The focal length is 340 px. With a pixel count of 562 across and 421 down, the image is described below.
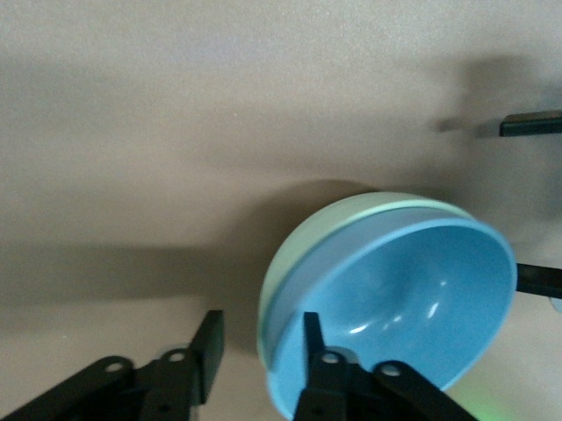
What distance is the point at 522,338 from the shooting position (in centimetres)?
29.3

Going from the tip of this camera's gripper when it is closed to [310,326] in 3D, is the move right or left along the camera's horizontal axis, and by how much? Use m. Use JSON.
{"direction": "right", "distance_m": 0.022}

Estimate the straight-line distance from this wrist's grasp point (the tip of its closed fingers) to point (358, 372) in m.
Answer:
0.059

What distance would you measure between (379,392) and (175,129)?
0.461ft

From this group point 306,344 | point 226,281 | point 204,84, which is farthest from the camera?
point 226,281

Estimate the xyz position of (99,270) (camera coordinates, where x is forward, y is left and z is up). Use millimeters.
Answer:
(186, 101, -31)

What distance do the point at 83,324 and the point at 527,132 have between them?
27.7 cm

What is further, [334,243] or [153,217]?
[153,217]

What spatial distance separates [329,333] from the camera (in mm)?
220

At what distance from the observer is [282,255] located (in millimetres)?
170

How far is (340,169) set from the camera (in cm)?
19.4

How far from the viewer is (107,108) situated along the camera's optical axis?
0.506 feet

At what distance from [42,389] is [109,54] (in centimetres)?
20.3

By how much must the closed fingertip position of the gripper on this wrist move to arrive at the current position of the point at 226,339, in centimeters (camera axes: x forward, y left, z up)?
(6.3, 2.8, -2.2)

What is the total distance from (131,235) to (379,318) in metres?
0.161

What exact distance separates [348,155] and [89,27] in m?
0.135

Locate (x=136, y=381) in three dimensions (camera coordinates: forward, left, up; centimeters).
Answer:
(11.1, 4.8, -5.5)

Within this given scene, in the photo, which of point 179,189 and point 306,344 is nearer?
point 306,344

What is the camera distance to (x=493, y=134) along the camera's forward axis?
20.8cm

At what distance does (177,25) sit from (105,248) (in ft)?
0.385

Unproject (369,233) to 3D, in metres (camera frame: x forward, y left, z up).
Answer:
(0.143, -0.036, -0.008)

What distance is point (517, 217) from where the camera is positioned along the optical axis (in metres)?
0.242

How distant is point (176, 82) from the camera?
0.513 ft

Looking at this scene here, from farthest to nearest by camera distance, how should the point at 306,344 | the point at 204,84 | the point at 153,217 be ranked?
the point at 153,217 → the point at 204,84 → the point at 306,344

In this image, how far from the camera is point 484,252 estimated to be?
17.4cm

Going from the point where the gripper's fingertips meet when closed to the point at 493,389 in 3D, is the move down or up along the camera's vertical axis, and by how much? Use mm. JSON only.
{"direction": "down", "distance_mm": 102}
